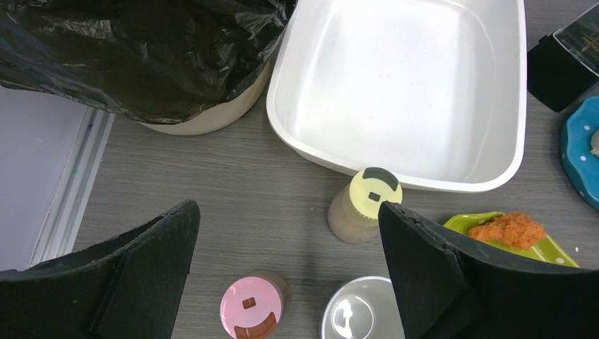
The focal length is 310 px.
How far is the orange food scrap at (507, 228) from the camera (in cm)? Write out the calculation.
Physical size ≈ 3.4 cm
Edge pixels: (505, 243), (511, 213)
Size in the image = √((511 - 505)² + (243 - 213)²) = 31 px
Distance from the camera = focal length · physical size / size in the image = 310 · 3.4 / 31 = 34.0 cm
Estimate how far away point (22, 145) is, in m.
0.356
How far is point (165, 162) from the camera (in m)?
0.383
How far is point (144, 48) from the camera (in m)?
0.212
